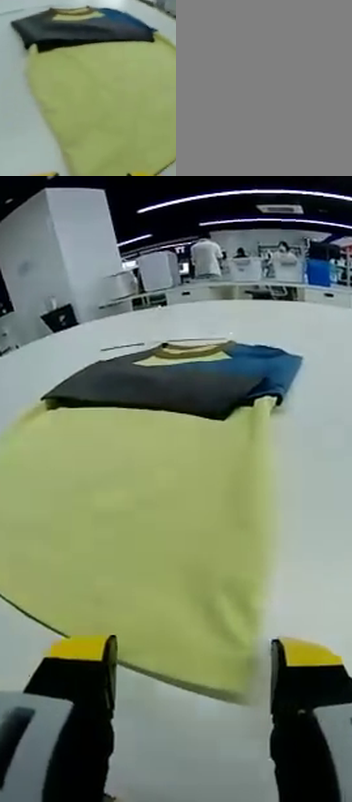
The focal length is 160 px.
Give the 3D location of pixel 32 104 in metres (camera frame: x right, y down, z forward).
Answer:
(-0.062, 0.017, 0.171)

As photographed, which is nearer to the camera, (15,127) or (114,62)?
(15,127)

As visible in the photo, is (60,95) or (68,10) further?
(68,10)

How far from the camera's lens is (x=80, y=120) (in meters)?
0.17

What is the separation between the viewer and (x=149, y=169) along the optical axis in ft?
0.44

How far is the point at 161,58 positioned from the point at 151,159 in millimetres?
218

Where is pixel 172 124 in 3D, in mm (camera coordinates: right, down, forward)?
(106, 44, 179)

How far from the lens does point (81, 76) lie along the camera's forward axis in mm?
216

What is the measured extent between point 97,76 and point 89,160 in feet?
0.39

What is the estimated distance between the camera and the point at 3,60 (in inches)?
8.78

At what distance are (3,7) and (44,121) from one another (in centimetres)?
46.2

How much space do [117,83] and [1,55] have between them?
18.6cm

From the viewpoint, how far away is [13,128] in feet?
0.48

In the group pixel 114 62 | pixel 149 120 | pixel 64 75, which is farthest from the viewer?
pixel 114 62

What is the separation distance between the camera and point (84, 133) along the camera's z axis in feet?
0.51

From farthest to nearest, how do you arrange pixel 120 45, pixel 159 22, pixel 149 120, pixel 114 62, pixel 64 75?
pixel 159 22 > pixel 120 45 > pixel 114 62 > pixel 64 75 > pixel 149 120

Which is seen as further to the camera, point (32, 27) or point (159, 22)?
point (159, 22)

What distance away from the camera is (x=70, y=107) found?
0.576 feet

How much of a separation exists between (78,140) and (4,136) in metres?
0.07

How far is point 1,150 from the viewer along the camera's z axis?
127 millimetres

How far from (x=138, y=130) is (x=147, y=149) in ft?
0.08

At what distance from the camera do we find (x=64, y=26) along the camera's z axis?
1.051ft

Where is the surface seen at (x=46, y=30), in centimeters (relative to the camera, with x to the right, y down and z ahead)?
(-8.1, -11.4, 29.8)
